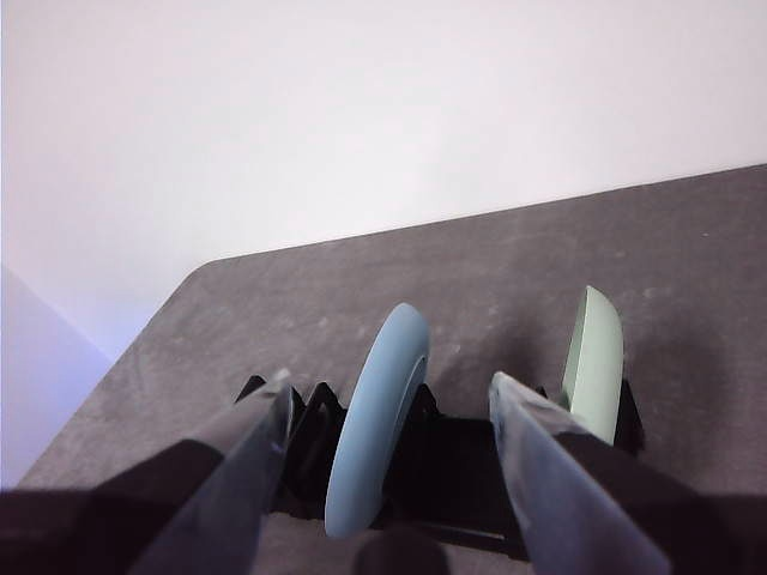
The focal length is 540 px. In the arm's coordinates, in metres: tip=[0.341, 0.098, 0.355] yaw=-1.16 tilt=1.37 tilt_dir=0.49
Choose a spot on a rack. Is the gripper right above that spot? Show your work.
Rack: at (450, 460)
Where the gripper would land: below the image
Gap right in the image ≈ -0.067 m
Gap up in the image ≈ 0.232 m
Image right, in the arm's axes = (cos(yaw), sin(yaw)) = (cos(-1.16), sin(-1.16)) = (0.399, -0.917)
Image up, in the arm's axes = (-sin(yaw), cos(yaw)) = (0.917, 0.399)
Move = gap right × image right + gap up × image up = -0.067 × (0.399, -0.917) + 0.232 × (0.917, 0.399) = (0.186, 0.154) m
New position = tip + move = (0.341, 0.098) + (0.186, 0.154) = (0.527, 0.252) m
Distance to move = √(0.186² + 0.154²) = 0.241 m
Lined up (within 0.02 m)? 0.241 ≥ 0.02, so no
